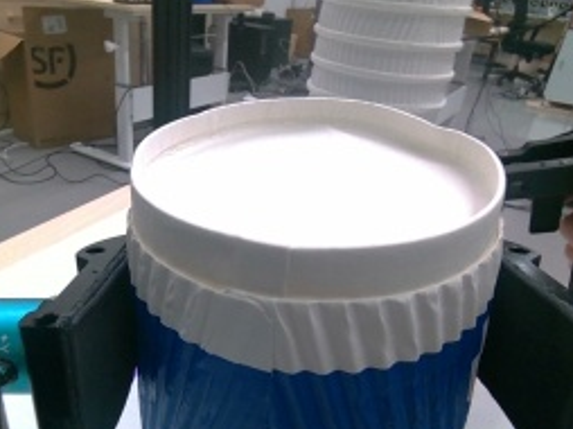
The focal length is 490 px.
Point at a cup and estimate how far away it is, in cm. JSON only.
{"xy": [314, 229], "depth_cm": 6.7}
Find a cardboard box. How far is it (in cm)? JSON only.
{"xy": [53, 64], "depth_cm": 235.4}
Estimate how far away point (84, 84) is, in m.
2.49
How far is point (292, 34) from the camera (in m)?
4.63
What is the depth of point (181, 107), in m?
1.42
